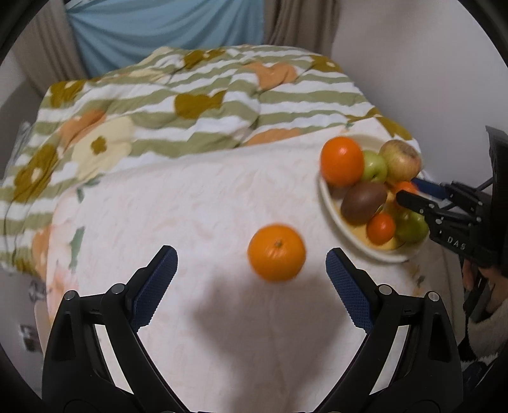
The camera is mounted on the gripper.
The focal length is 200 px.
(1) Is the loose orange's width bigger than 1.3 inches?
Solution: yes
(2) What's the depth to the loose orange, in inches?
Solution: 7 inches
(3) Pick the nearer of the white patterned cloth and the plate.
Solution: the plate
